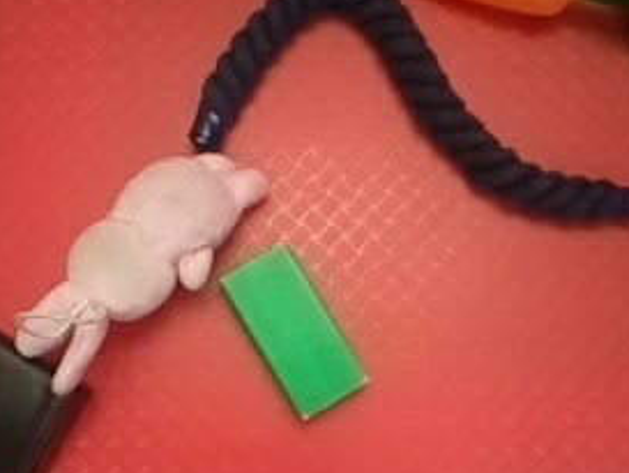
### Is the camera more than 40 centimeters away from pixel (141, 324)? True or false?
false

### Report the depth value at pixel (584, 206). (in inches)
11.4 inches, roughly.

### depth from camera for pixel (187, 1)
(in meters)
I'd estimate 0.315 meters.

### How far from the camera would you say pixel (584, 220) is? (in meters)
Somewhere near 0.296 meters.

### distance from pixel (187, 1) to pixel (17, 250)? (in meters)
Around 0.119 meters, point to point.

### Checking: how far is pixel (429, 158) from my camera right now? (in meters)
Close to 0.302 meters.

